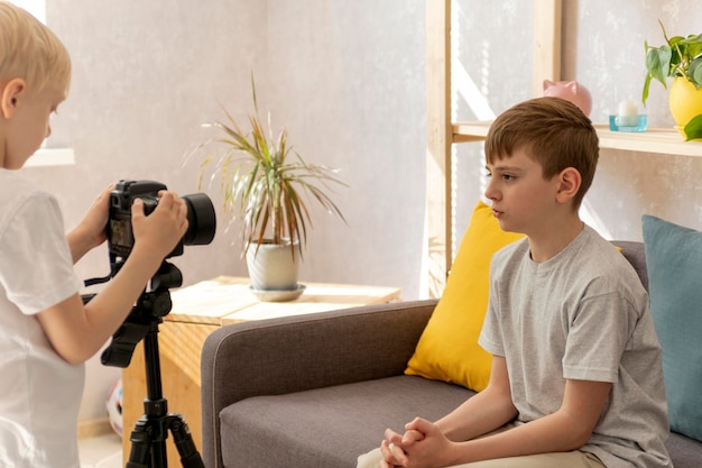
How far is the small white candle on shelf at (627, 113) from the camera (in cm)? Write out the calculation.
Edges: (627, 100), (627, 127)
Real size ≈ 6.0 cm
Size in pixels = 127 − 100 = 27 px
Focal length ≈ 1020 px
Depth = focal length × real size / size in pixels = 1020 × 6.0 / 27 = 226.7 cm
